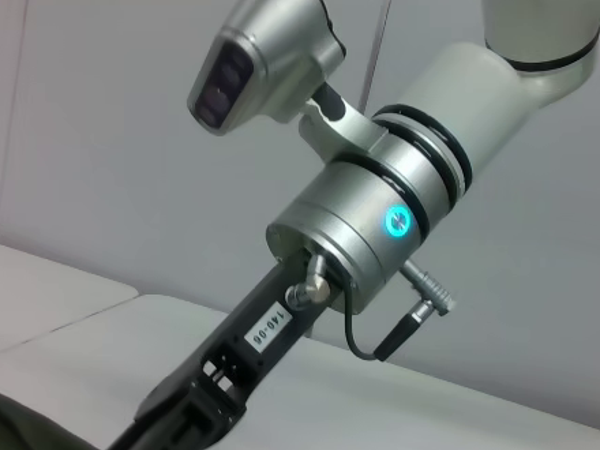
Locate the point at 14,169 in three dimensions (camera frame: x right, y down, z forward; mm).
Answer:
(-312, -60, 912)

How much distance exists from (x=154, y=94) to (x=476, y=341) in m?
0.405

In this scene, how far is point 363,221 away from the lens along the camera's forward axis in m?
0.398

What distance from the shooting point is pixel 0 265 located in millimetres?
851

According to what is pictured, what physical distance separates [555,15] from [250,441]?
34.0 centimetres

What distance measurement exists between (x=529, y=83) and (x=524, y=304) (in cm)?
37.4

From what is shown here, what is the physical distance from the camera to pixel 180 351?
0.719 m

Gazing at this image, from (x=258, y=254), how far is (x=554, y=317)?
29.2 centimetres

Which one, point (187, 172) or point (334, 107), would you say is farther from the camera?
point (187, 172)

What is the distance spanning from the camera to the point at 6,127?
0.906 metres

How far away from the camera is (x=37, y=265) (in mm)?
879

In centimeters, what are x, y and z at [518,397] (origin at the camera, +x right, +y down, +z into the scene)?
(20.8, 16.4, 79.1)

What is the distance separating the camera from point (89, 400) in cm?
58.5

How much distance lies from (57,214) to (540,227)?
503 mm

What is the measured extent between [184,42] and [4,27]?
0.675 feet

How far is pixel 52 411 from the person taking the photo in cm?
55.6

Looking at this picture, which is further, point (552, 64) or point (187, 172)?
point (187, 172)

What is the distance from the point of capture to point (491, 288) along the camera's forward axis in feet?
2.584

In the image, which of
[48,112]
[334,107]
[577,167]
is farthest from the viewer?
[48,112]

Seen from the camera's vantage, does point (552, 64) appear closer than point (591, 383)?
Yes

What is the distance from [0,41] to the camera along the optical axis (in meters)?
0.893

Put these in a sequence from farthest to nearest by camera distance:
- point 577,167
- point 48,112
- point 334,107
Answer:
point 48,112
point 577,167
point 334,107

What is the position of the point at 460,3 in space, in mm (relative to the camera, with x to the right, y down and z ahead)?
(144, -200, 763)
